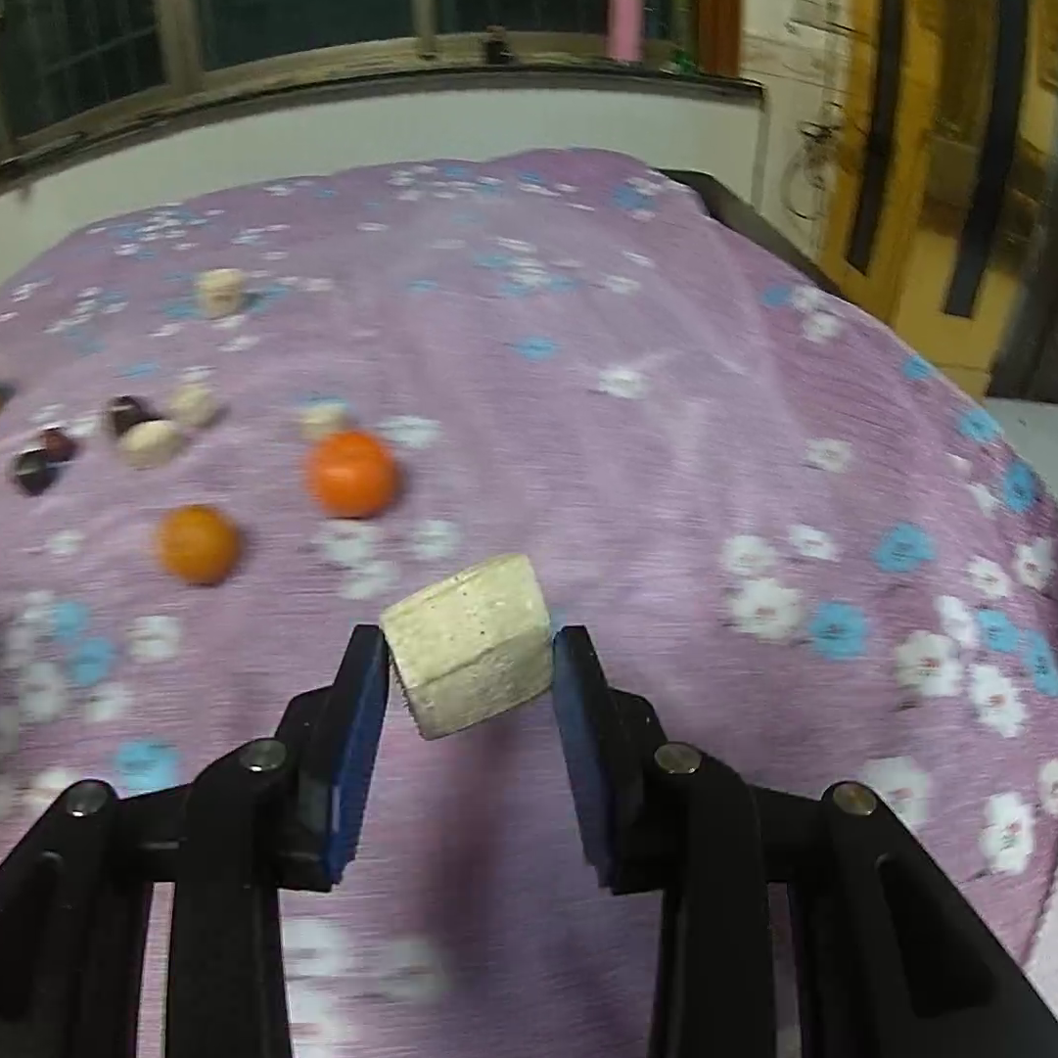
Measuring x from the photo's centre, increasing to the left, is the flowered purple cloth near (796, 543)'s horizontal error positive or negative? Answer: negative
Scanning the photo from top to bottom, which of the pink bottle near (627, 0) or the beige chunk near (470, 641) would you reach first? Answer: the pink bottle
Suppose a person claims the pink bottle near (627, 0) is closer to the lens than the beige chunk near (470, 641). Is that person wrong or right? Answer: wrong
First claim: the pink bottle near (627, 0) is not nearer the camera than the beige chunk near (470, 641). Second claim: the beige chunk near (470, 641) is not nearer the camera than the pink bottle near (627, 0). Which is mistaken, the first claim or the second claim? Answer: the second claim
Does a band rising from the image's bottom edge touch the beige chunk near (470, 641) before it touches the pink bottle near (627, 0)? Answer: yes
